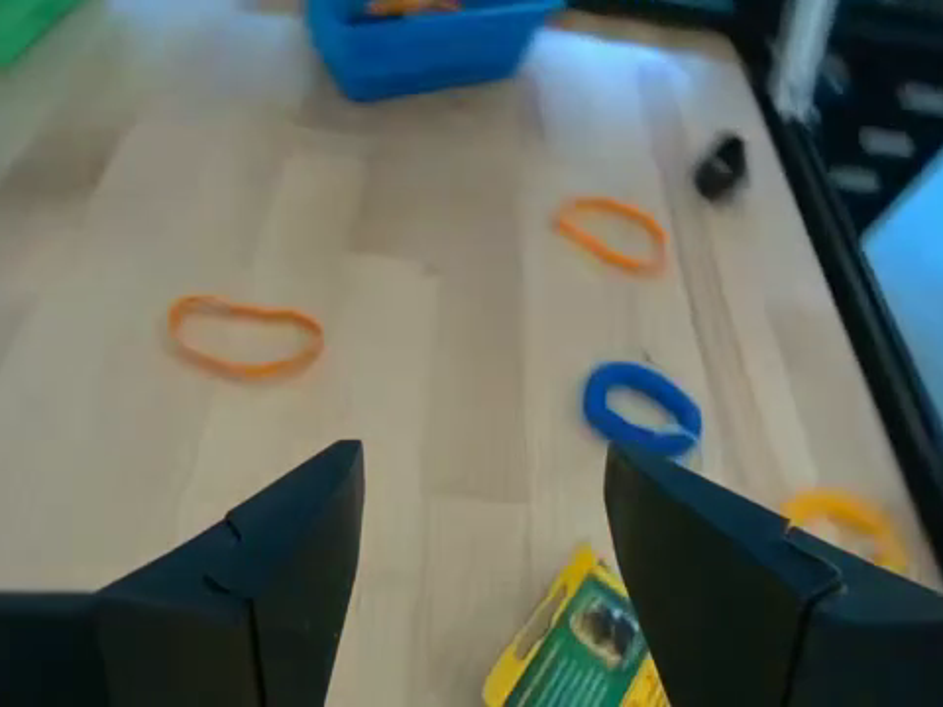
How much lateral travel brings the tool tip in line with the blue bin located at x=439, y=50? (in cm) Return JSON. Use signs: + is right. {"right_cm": -0.2}
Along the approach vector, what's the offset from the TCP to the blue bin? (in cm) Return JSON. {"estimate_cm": 34.4}
